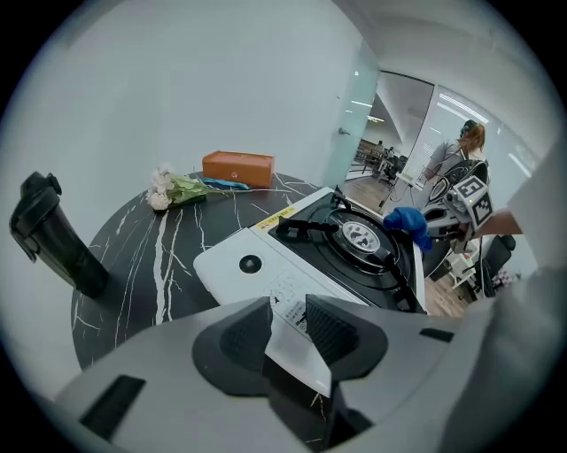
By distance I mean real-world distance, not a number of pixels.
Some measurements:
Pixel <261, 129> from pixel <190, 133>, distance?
553 millimeters

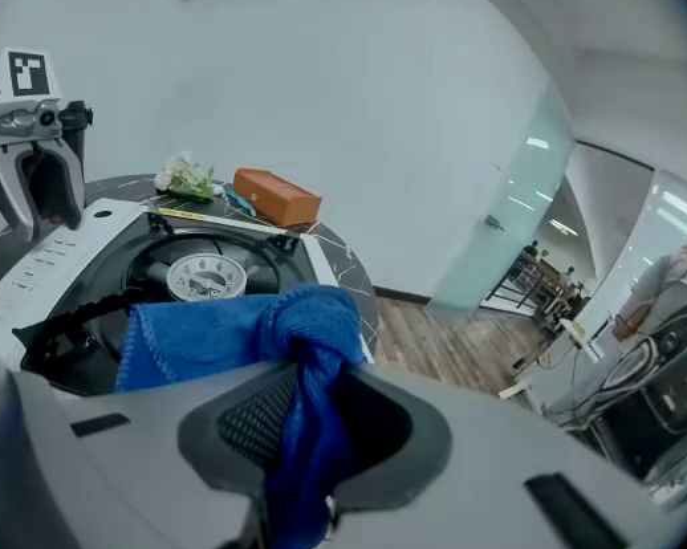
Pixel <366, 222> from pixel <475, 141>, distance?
971 millimeters

